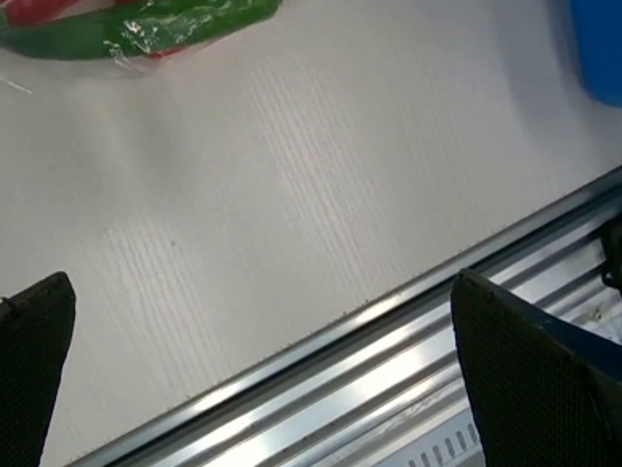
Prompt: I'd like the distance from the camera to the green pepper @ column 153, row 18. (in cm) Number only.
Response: 30.8

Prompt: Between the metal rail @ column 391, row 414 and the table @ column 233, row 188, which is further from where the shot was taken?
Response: metal rail

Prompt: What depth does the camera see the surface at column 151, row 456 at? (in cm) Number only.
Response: 41.7

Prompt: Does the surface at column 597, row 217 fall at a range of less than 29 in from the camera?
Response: yes

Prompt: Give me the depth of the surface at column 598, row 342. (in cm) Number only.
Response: 10.5

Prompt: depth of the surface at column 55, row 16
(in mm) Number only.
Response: 339

